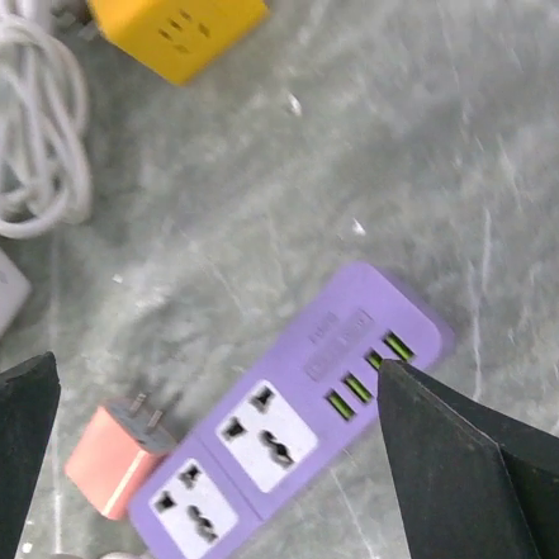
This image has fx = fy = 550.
Grasp planning: width of the purple socket strip?
Answer:
It's about 4.8 cm across.
How far is the purple socket strip from where the picture was taken?
Answer:
The camera is 21.7 cm from the purple socket strip.
